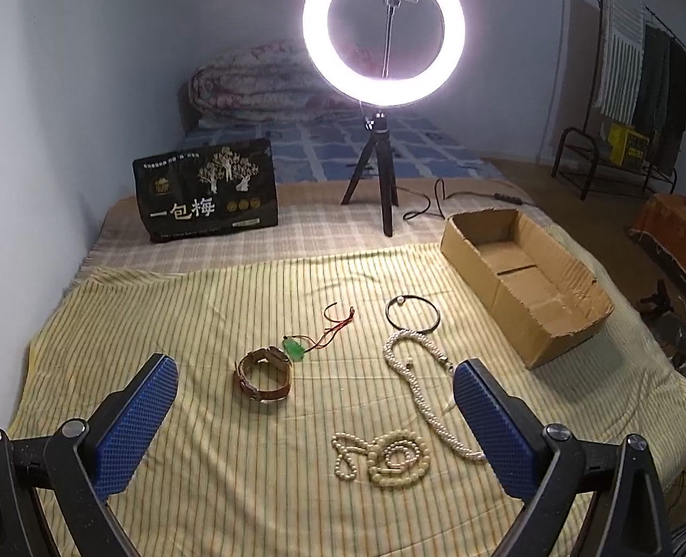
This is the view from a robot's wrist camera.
So how far away from us is the black tripod near (381,176) in this picture? No need to be exact.
The camera is 543 millimeters from the black tripod near (381,176).
Say the depth of the surface at (78,292). No need to be exact.
Approximately 376 millimeters.
Who's closer to the camera, the surface at (485,496) or the empty open cardboard box near (521,274)?
The surface at (485,496), it seems.
Nearer to camera: the yellow striped cloth near (202,313), or the surface at (287,486)?
Looks like the surface at (287,486).
Where along the depth axis is the black printed bag near (208,190), counting from the camera? No need to be exact.
It's 499 millimeters away.
how far away is the brown leather watch near (263,375) from the camera in this shot
No need to be exact.
That's 341 millimeters.
Estimate the distance between the camera and the surface at (565,221). No need to be exact.
1392 millimeters.
